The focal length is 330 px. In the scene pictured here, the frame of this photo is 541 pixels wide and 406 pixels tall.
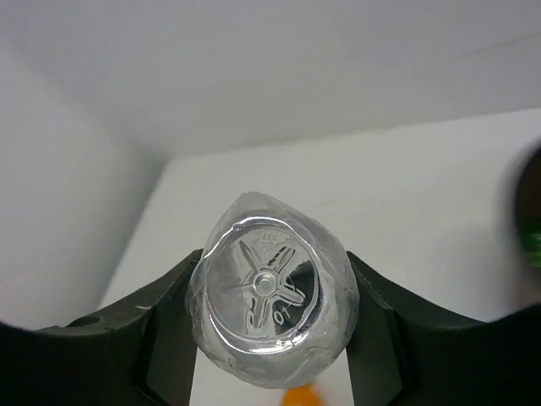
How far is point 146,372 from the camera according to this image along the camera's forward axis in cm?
7.4

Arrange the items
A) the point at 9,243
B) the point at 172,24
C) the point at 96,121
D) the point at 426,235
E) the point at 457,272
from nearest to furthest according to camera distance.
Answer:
the point at 457,272 < the point at 426,235 < the point at 172,24 < the point at 9,243 < the point at 96,121

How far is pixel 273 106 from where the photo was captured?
717mm

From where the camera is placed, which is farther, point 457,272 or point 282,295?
point 457,272

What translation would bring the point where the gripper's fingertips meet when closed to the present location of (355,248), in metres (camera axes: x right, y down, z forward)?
(0.145, 0.053, 0.440)

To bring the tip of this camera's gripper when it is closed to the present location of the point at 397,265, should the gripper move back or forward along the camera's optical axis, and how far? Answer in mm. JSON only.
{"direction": "forward", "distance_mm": 391}

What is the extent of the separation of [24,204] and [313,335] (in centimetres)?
86.7

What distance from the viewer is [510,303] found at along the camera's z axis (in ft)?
1.455

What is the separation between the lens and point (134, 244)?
87.5 cm

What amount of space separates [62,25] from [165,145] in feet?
1.198

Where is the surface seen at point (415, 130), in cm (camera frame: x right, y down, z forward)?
(28.2, -14.9, 66.2)

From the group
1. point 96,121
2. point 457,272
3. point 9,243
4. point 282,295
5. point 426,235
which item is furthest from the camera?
point 96,121

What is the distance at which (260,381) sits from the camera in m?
0.090

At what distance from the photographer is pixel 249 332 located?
0.298ft

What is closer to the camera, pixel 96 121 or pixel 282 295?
pixel 282 295

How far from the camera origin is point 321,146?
2.483ft

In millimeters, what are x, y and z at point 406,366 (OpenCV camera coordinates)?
(26, 32, 66)

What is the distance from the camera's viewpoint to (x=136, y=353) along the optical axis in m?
0.069

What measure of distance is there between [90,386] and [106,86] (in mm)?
869

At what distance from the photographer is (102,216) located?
2.947 feet

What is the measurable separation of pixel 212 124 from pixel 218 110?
0.190 ft

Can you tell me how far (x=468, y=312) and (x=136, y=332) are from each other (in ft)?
1.665

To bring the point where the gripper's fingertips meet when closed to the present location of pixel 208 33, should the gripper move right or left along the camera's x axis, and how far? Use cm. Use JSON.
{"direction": "left", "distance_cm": 11.7}

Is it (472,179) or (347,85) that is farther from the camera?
(347,85)

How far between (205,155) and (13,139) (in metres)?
0.439

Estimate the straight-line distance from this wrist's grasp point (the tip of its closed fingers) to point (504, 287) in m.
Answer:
0.453

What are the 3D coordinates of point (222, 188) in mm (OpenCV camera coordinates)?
(-130, -43, 836)
